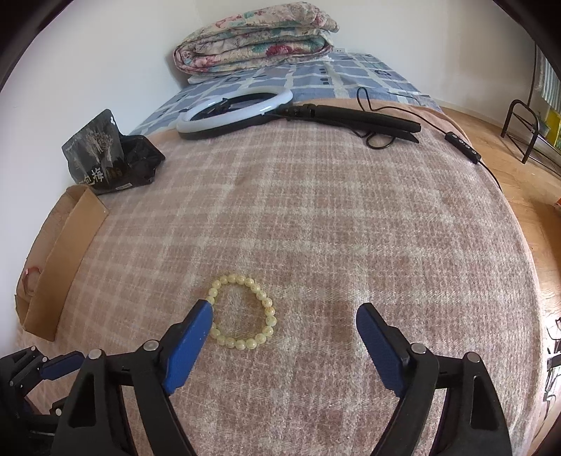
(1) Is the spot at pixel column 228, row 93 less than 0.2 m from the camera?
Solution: no
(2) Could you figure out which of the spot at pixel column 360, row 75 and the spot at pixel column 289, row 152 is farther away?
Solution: the spot at pixel column 360, row 75
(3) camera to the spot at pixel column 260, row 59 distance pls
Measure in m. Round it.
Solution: around 0.70 m
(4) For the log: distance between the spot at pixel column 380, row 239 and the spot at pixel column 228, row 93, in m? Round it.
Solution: around 0.52 m
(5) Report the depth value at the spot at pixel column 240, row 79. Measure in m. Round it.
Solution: around 0.62 m
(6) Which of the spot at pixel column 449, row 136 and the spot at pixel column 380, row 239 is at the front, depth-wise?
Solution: the spot at pixel column 380, row 239
